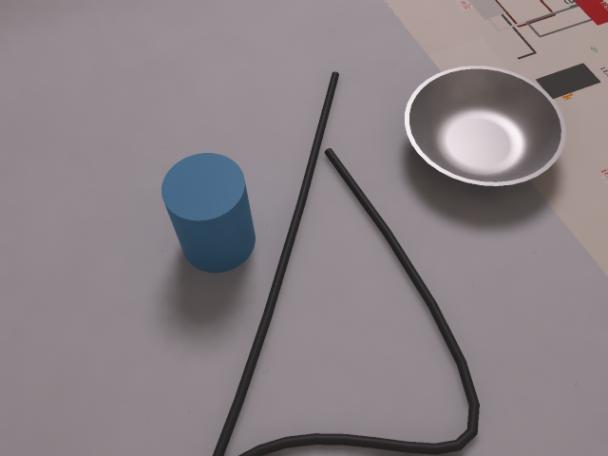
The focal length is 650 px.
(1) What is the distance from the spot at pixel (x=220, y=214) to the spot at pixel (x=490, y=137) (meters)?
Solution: Around 0.209 m
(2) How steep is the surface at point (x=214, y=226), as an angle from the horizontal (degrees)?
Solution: Around 90°
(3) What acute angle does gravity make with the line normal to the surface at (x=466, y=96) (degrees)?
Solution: Around 40°
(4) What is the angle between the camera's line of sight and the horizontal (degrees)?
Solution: Around 58°
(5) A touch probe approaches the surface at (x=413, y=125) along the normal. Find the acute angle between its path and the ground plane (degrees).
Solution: Around 35°
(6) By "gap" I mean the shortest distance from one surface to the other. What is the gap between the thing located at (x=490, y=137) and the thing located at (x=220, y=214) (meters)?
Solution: Around 0.116 m
